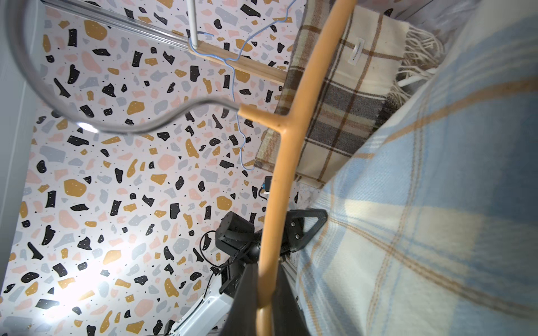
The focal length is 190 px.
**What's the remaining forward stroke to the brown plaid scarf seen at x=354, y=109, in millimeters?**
Approx. 388 mm.

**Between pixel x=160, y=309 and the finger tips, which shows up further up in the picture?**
In the picture, the finger tips appear further up.

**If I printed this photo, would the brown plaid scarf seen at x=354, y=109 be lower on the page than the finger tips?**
No.

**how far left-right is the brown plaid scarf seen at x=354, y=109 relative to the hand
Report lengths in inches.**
Estimate: 8.0 in right.

